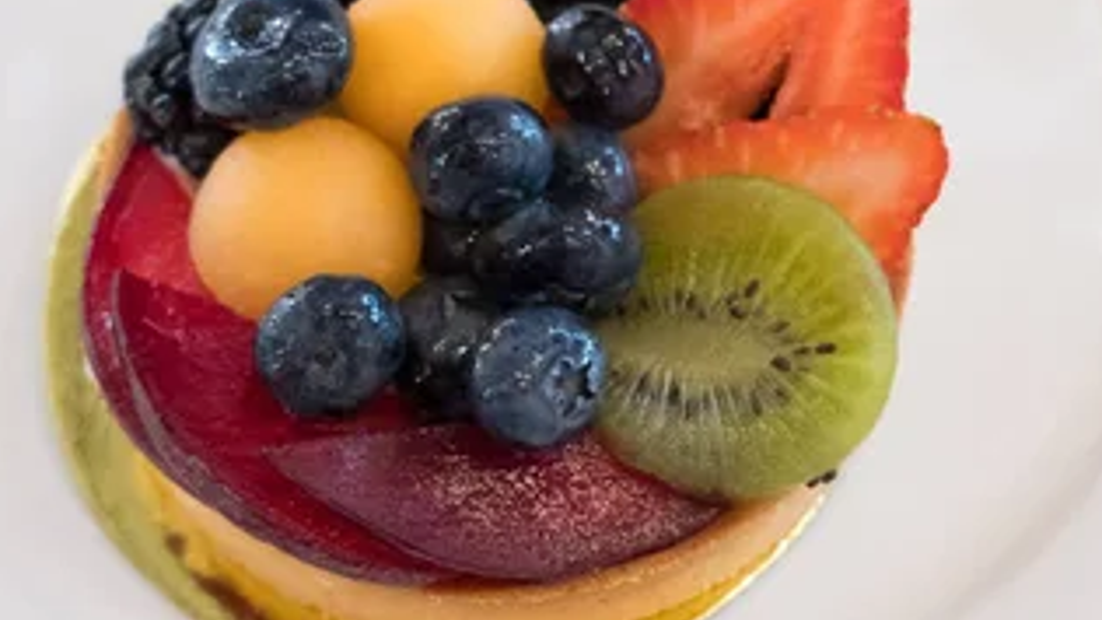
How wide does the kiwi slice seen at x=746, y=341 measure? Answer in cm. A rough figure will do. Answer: 4 centimeters
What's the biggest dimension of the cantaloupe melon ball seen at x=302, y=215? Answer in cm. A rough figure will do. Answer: 3 centimeters
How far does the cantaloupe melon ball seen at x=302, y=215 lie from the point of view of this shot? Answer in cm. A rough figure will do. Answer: 32 centimeters
